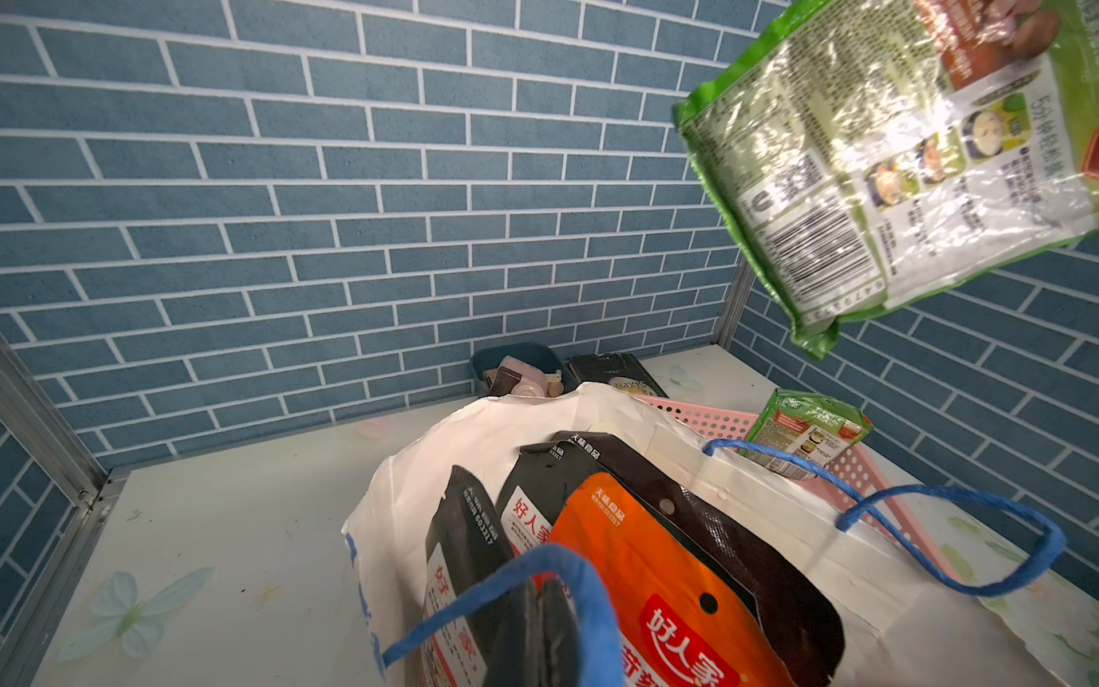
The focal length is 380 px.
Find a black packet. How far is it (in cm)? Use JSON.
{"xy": [612, 368], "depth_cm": 77.4}
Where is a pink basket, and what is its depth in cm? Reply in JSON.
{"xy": [715, 423], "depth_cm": 61.2}
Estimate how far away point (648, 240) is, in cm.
75.4
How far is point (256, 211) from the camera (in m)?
0.46
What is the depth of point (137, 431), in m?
0.52
